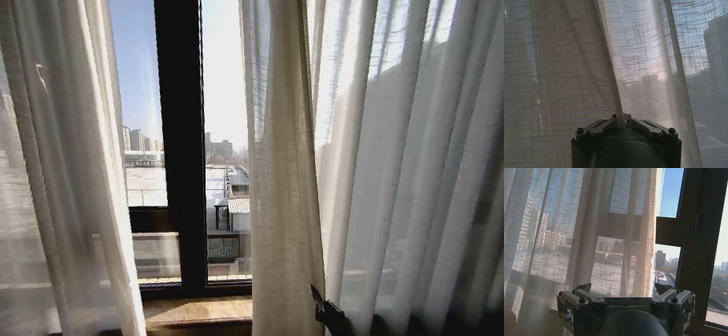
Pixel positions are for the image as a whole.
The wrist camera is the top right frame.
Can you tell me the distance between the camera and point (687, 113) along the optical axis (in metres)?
0.27
